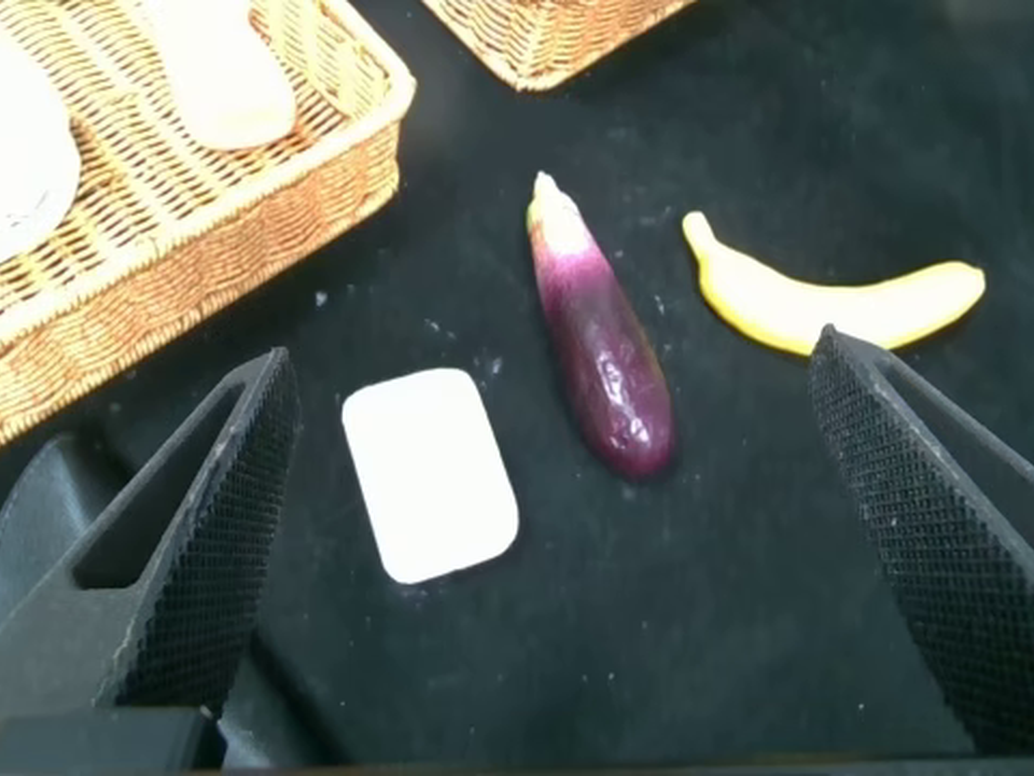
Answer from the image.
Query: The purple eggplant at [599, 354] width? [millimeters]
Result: Around 42 mm across.
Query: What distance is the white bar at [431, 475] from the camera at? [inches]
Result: 11.5 in from the camera.
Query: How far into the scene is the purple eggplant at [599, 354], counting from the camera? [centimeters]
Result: Roughly 31.7 cm.
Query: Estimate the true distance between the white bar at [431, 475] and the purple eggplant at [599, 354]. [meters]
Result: Around 0.093 m.
